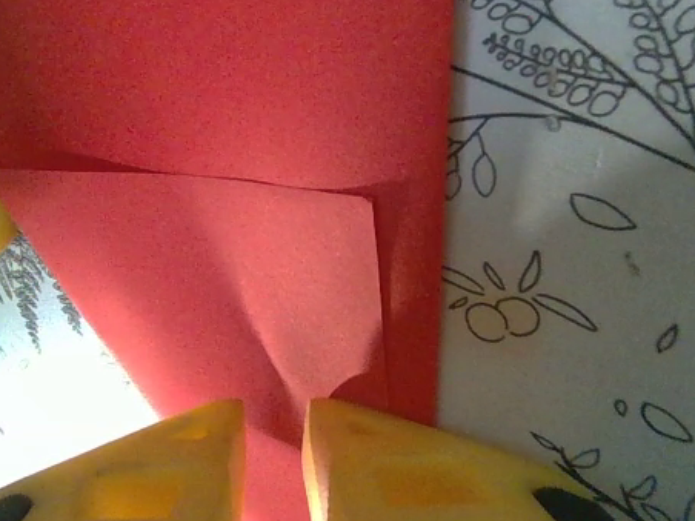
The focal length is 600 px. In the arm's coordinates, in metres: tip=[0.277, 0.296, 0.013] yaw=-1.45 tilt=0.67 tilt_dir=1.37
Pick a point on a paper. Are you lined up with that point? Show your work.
Paper: pixel (223, 288)
Going straight down, the gripper lands at: (289, 421)
Offset right in the picture: about -0.012 m
Offset up in the picture: about 0.021 m
Picture right, in the arm's axes = (cos(yaw), sin(yaw)) = (cos(-1.45), sin(-1.45)) = (0.121, -0.993)
Picture up, in the arm's axes = (-sin(yaw), cos(yaw)) = (0.993, 0.121)
Move = offset right * picture right + offset up * picture up = -0.012 * (0.121, -0.993) + 0.021 * (0.993, 0.121) = (0.019, 0.014) m
Goal = tip + move = (0.277, 0.296) + (0.019, 0.014) = (0.296, 0.310) m
Length of the move = sqrt(0.019^2 + 0.014^2) = 0.024 m
Lined up (within 0.02 m)? 0.024 >= 0.02, so no
